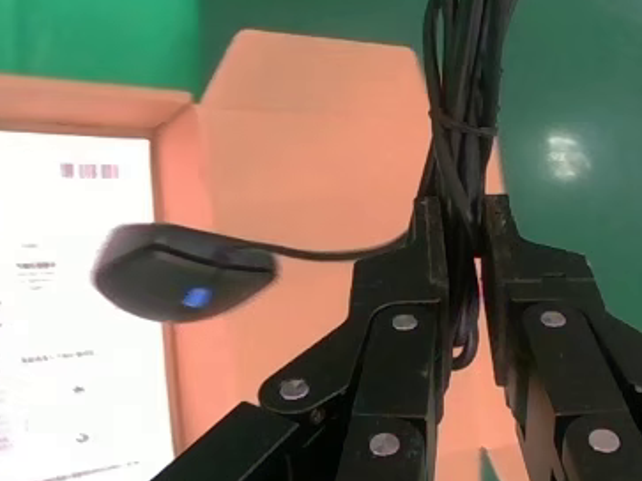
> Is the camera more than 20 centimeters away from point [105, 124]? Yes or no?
yes
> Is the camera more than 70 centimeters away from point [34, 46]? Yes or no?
no
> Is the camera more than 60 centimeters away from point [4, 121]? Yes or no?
no
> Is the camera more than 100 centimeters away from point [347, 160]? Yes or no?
no
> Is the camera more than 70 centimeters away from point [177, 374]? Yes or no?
no
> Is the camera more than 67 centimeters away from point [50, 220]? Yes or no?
no
